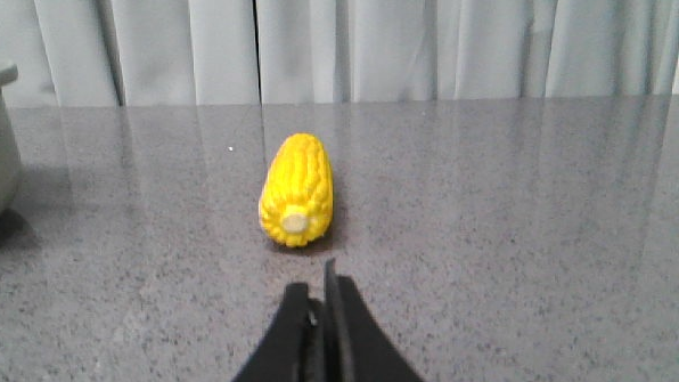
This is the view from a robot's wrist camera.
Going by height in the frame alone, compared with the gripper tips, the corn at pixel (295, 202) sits higher.
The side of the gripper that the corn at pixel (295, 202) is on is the left.
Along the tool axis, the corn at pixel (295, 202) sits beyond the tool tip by 0.23 meters.
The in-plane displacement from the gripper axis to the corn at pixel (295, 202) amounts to 0.01 meters to the left and 0.08 meters down.
